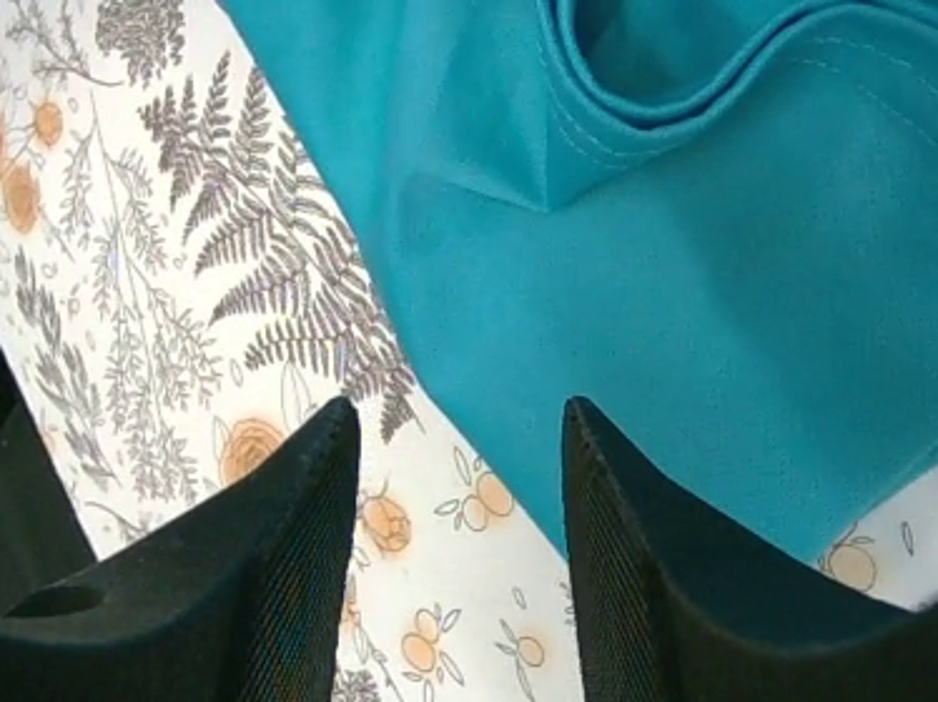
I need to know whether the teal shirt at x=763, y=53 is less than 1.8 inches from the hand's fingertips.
No.
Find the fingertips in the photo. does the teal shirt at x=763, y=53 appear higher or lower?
Higher.
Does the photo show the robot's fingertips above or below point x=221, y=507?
Above.
